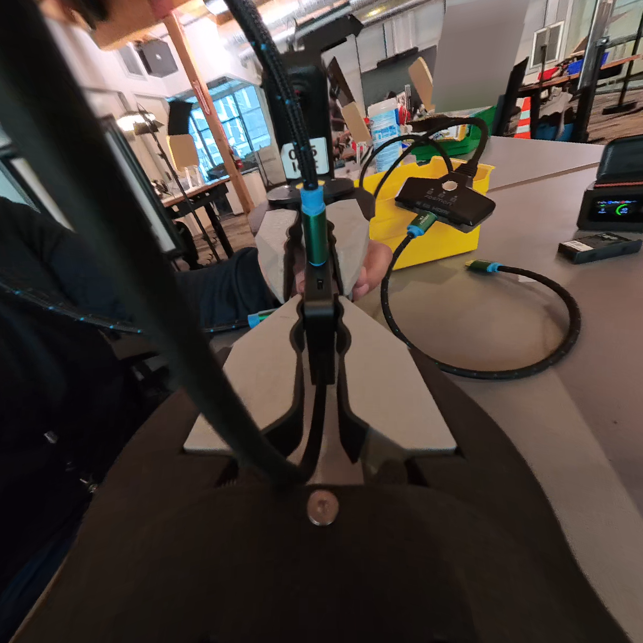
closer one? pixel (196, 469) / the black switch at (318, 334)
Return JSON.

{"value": "pixel (196, 469)"}

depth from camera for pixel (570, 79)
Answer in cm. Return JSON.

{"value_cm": 293.0}

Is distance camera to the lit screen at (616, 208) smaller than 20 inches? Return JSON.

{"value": true}

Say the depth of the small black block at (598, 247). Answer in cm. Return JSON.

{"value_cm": 28.6}

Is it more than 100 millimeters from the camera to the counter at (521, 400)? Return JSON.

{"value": true}

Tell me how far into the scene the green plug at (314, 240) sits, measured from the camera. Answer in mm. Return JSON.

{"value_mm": 125}

